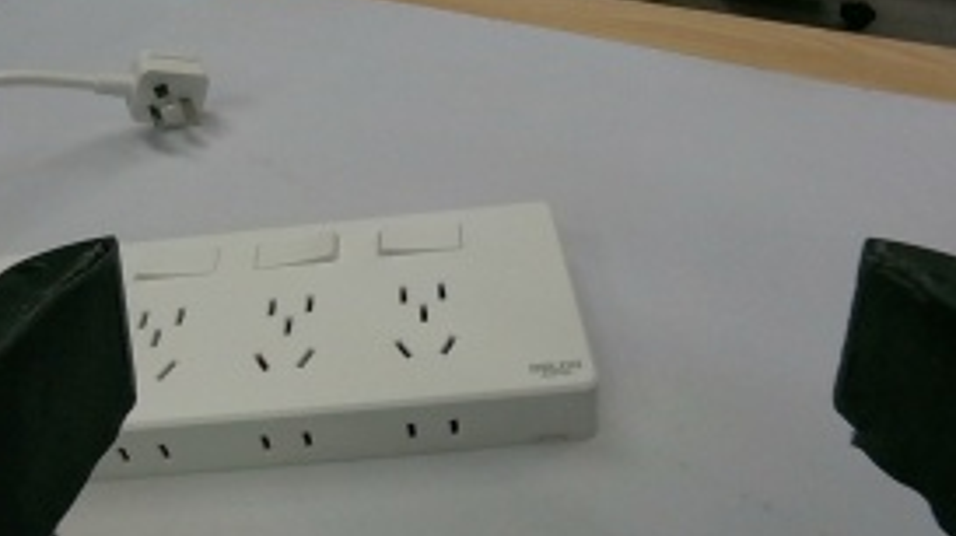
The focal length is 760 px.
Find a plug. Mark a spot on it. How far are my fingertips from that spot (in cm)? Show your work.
Where the fingertips would meet: pixel (472, 257), depth ≈ 11.2 cm
Plug: pixel (169, 96), depth ≈ 37.7 cm
Ahead = object depth - fingertip depth = 37.7 - 11.2 = 26.5 cm
Right of the fingertips ≈ -12.9 cm
Down from the fingertips ≈ -6.4 cm
Total distance = √(ahead² + right² + down²) = √(26.5² + (-12.9)² + (-6.4)²) = 30.2 cm
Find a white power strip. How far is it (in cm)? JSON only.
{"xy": [372, 338], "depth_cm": 23.7}
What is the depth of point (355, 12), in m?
0.486
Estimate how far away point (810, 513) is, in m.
0.203
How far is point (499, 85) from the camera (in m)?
0.394
